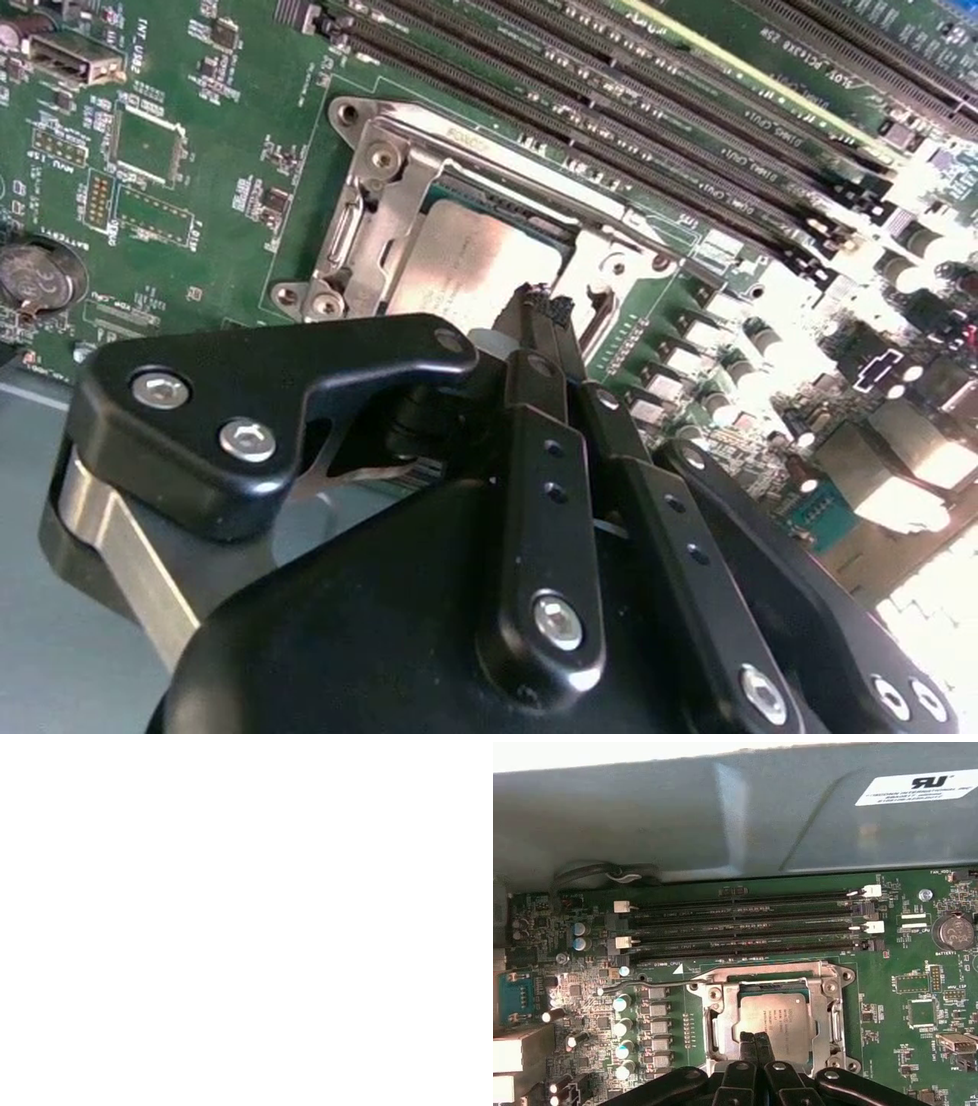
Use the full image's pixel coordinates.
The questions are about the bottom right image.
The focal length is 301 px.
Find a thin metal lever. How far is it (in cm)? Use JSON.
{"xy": [645, 985], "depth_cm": 18.3}
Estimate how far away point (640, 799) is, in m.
0.083
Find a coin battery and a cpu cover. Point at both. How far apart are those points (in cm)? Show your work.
Coin battery: at (955, 931), depth ~ 17.8 cm
Cpu cover: at (826, 1007), depth ~ 17.7 cm
Difference in the image plane ~ 9.0 cm
Depth difference = 17.8 - 17.7 = 0.1 cm
Straight-line distance = sqrt(difference in the image plane**2 + depth difference**2) = sqrt(9.0**2 + 0.1**2) = 9.0 cm
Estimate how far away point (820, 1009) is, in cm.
17.7
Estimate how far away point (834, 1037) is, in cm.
17.7
